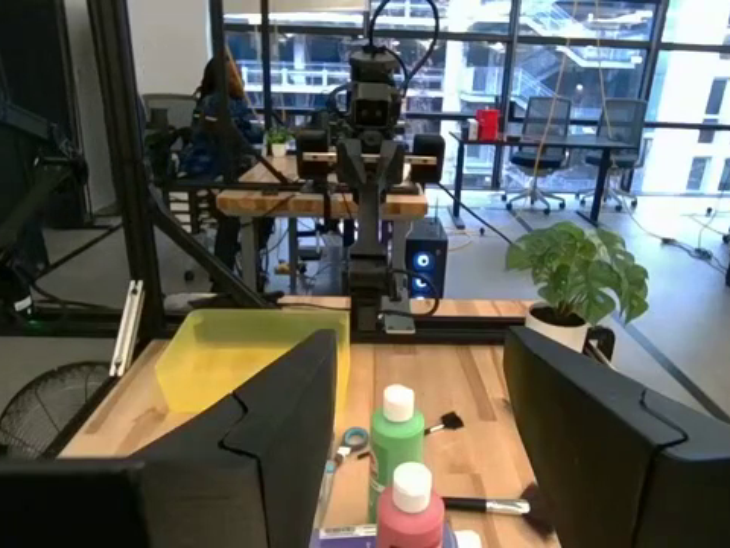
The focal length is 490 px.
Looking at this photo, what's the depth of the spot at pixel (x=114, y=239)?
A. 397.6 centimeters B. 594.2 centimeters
A. 397.6 centimeters
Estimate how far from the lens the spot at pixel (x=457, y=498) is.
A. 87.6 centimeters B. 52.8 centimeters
B. 52.8 centimeters
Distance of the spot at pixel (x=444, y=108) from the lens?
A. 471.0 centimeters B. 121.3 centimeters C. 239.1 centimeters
A. 471.0 centimeters
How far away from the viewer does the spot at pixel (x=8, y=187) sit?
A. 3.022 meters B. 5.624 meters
A. 3.022 meters
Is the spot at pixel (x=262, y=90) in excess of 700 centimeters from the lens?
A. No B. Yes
A. No
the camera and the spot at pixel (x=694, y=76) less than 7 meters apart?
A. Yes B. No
A. Yes
